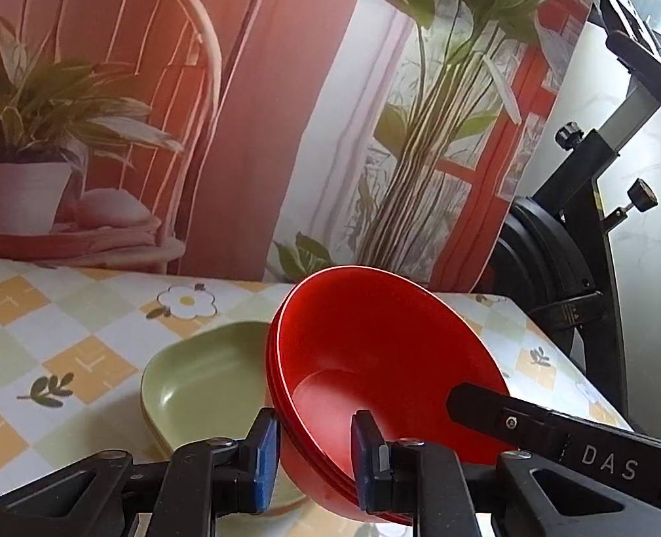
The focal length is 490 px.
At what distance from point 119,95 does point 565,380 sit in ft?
2.014

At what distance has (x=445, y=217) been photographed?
749mm

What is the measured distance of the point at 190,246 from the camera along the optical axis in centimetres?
60.8

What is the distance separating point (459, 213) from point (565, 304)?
25.5 cm

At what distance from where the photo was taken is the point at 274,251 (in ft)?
2.178

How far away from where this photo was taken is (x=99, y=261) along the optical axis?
1.795 ft

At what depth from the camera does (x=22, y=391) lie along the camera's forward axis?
30.7 cm

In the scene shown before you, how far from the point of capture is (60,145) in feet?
1.472

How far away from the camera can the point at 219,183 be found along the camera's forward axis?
57.3 cm

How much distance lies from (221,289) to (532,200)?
2.114ft

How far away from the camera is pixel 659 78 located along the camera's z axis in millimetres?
473

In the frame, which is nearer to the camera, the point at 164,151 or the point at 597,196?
the point at 164,151

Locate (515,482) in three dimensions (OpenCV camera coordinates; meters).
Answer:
(0.034, 0.039, 0.079)

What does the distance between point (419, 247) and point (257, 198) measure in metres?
0.286

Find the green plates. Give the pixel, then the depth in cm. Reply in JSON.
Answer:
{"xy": [204, 379], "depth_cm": 36.1}

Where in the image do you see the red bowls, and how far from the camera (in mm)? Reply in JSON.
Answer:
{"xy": [375, 372], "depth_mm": 222}

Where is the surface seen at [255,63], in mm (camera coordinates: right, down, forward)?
(-78, -219, 486)

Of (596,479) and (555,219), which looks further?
(555,219)

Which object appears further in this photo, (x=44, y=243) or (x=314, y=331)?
(x=44, y=243)
